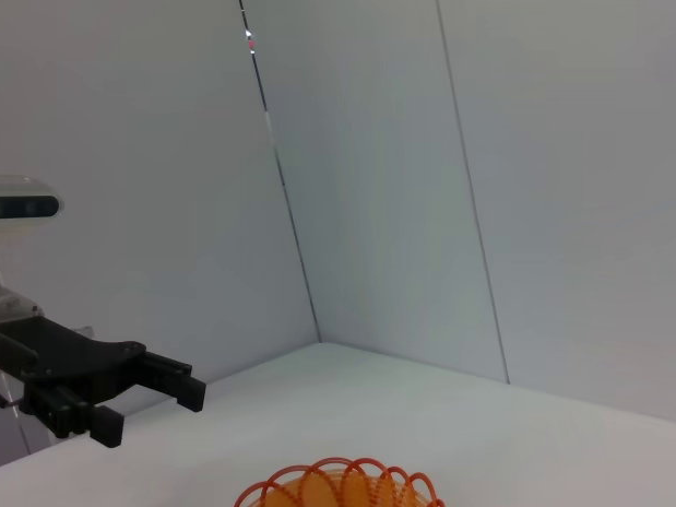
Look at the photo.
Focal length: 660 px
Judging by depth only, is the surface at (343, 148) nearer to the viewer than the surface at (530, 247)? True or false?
false
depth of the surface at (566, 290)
58.7 cm
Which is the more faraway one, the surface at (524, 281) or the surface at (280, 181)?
the surface at (280, 181)
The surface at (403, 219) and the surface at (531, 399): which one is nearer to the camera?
the surface at (531, 399)
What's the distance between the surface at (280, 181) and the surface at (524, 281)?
48.7 cm
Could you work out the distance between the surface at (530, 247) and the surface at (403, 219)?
19.1 cm
